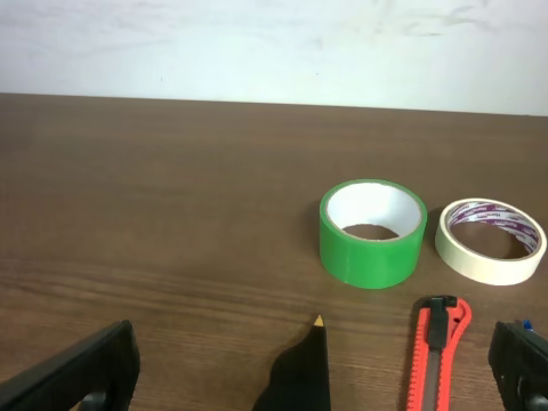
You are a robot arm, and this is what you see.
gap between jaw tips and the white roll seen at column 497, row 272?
It measures 25.5 centimeters.
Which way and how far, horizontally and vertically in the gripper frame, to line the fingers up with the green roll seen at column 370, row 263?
Shift 4.0 centimeters right and 9.1 centimeters down.
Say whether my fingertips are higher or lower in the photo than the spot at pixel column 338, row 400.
In the photo, the fingertips appear higher than the spot at pixel column 338, row 400.
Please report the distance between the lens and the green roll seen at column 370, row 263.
29.0 centimeters or so.
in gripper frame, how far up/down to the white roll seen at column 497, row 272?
You'd move 10.4 centimeters down.
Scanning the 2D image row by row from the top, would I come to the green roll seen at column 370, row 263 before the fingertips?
Yes.
